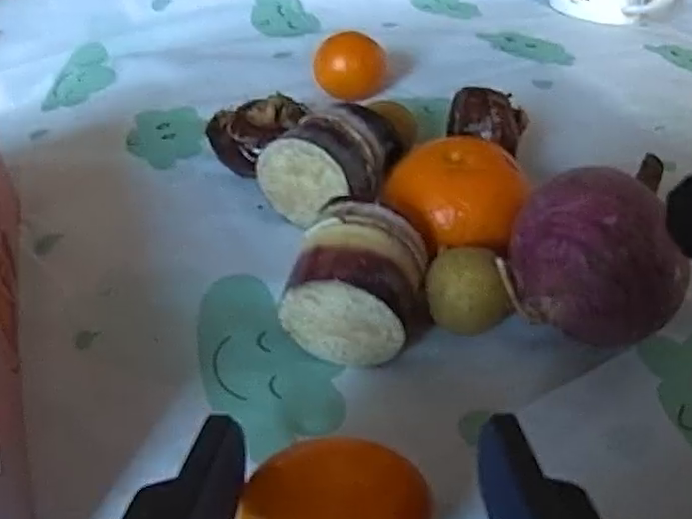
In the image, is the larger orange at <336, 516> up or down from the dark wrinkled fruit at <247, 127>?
down
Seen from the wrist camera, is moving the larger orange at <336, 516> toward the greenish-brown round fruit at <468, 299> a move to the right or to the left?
right
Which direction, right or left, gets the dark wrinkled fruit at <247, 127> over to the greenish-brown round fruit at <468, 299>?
right
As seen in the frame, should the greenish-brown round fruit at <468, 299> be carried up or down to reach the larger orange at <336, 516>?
down
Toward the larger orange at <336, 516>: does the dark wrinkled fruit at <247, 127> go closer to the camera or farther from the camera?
closer
